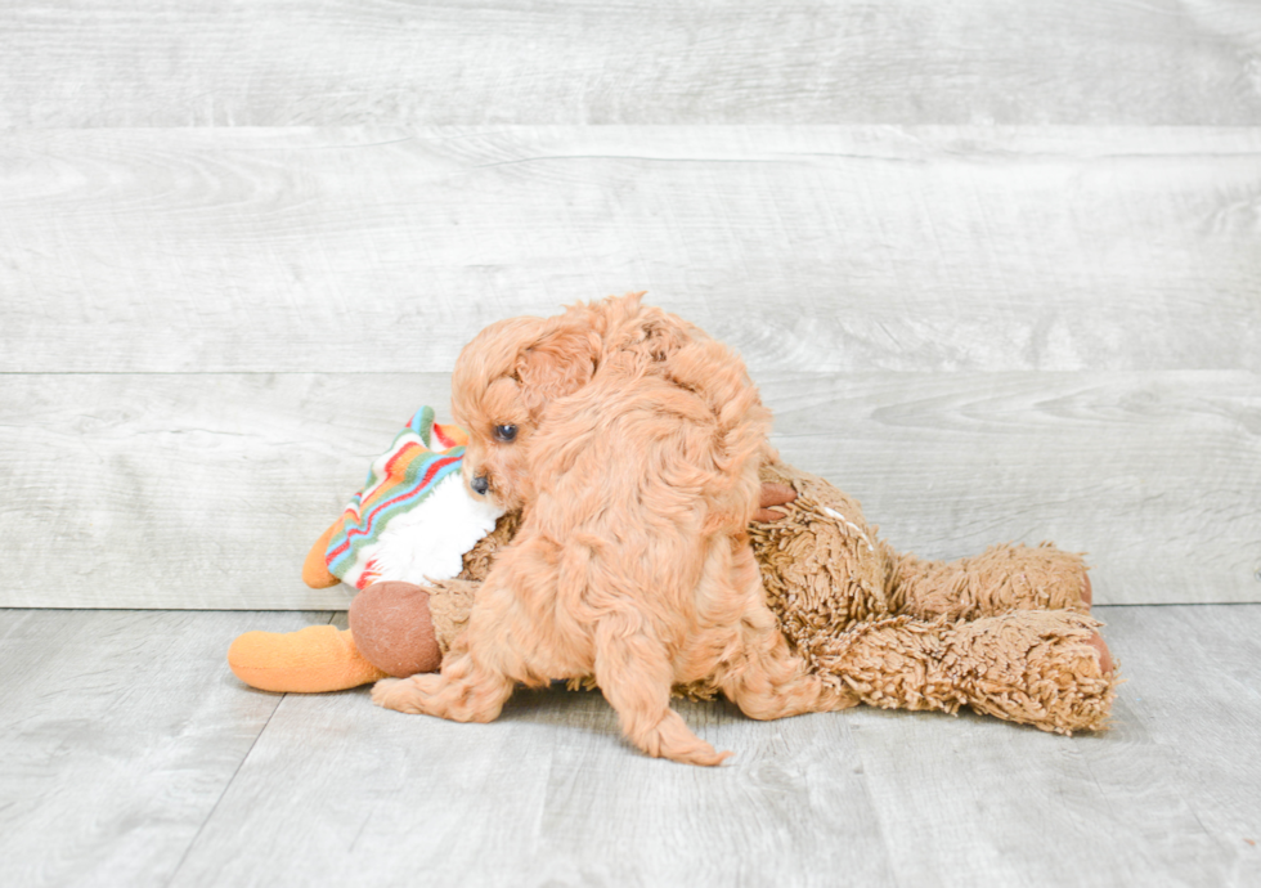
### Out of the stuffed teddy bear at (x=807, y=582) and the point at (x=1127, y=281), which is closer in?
stuffed teddy bear at (x=807, y=582)

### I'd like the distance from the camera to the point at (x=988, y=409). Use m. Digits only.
0.908

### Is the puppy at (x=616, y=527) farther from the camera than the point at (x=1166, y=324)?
no

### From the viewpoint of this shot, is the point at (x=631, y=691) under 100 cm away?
yes

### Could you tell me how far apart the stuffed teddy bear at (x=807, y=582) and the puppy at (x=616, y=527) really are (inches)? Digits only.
4.6

